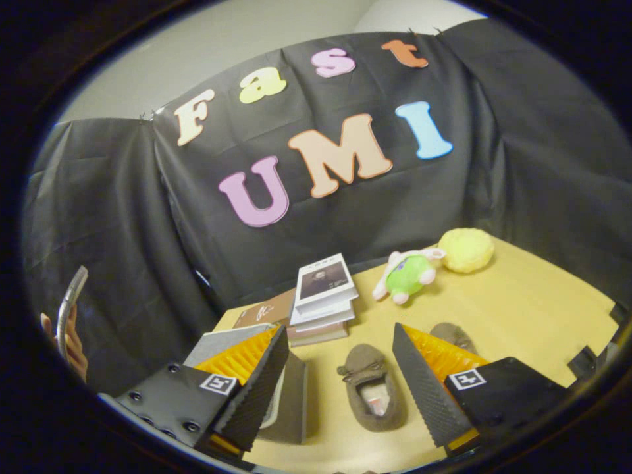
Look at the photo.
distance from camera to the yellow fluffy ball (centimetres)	49.2
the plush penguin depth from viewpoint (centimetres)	Not visible.
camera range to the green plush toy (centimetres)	50.8
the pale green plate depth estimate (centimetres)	Not in this picture.
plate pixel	No plate in this image.
